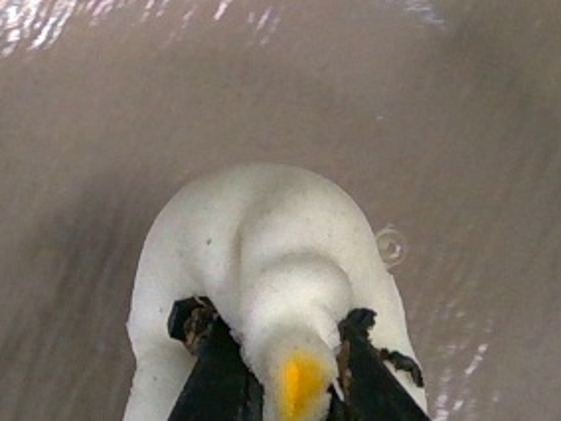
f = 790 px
Query: So how far is the surface at 429,348 from the surface at 338,342 (m)? Tell me briefly.
Result: ~0.067 meters
Query: So how far is the surface at 401,4 from the surface at 548,50 (m)? Tell me briefly.
Result: ~0.031 meters
Query: So how far is the surface at 398,366 from the surface at 344,226 (m)? Tell me briefly.
Result: ~0.017 meters
Query: depth from camera for the surface at 338,342
Use m. Answer in a sentence.
Result: The surface at 338,342 sits about 0.084 meters away.
